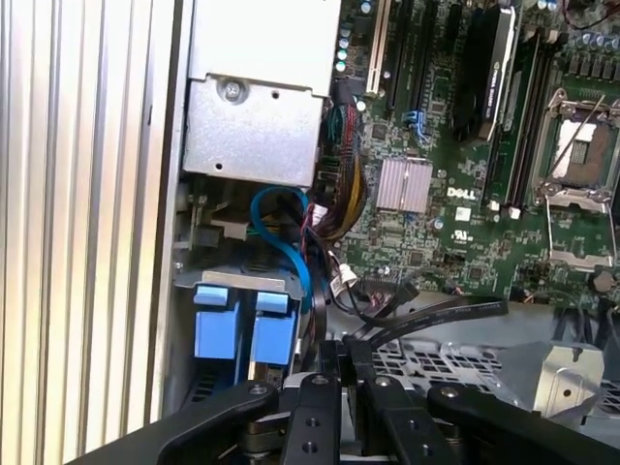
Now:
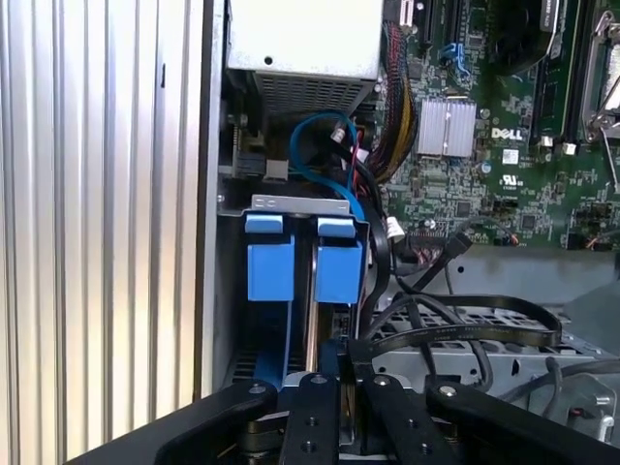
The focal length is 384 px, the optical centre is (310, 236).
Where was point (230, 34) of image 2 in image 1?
[187, 142]
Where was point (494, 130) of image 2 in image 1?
[450, 189]
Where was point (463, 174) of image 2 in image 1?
[418, 227]
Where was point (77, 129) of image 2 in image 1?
[66, 161]
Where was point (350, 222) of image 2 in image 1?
[285, 298]
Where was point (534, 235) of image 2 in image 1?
[480, 286]
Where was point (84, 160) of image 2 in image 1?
[72, 190]
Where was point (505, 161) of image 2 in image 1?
[457, 217]
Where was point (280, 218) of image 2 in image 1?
[225, 291]
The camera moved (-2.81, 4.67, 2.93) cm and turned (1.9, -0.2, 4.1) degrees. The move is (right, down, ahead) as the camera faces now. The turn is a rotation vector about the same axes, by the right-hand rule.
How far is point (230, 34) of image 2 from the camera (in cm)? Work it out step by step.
Same point in image 1: (187, 142)
Lens distortion: small
With the camera's turn undone = (187, 142) rotated by (-1.9, 0.2, -4.1) degrees = (183, 164)
Shift in y = 164 - 34 = 130 px
Pixels from centre = 164 - 236 = -72 px
Depth = (focal length * move down - pixels from centre * move ahead) / shift = (384 * 4.67 - (-72) * 2.93) / 130 = (1793.28 - (-210.96)) / 130 = 2004.24 / 130 = 15.4 cm
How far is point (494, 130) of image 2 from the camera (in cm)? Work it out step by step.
Same point in image 1: (450, 189)
Lens distortion: small
With the camera's turn undone = (450, 189) rotated by (-1.9, 0.2, -4.1) degrees = (448, 192)
Shift in y = 192 - 130 = 62 px
Pixels from centre = 192 - 236 = -44 px
Depth = (focal length * move down - pixels from centre * move ahead) / shift = (384 * 4.67 - (-44) * 2.93) / 62 = (1793.28 - (-128.92)) / 62 = 1922.2 / 62 = 31.0 cm
